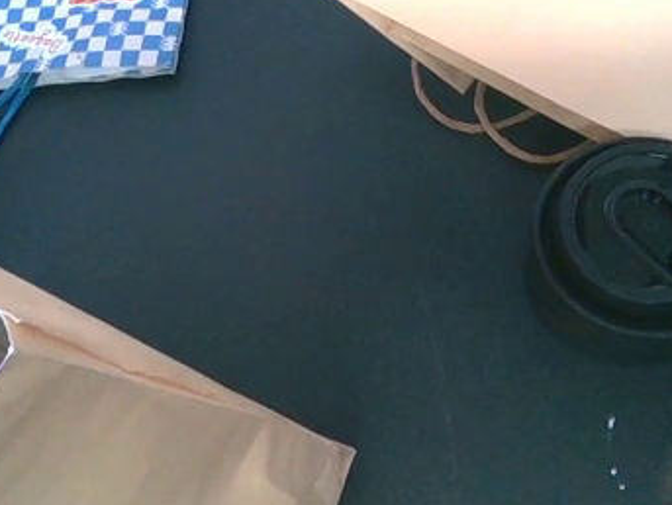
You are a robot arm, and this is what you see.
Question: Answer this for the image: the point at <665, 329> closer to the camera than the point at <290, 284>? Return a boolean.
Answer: True

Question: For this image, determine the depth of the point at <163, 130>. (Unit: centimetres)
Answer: ~44.7 centimeters

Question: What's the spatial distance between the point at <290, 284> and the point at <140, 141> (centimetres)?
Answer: ~13.4 centimeters

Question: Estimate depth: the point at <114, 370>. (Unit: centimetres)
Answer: ~12.9 centimeters

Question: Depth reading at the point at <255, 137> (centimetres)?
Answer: ~43.4 centimeters

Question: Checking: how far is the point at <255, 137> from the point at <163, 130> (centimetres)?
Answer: ~5.8 centimeters

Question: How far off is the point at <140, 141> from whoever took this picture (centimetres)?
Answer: ~44.7 centimeters

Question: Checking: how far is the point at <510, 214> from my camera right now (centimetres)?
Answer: ~39.2 centimeters

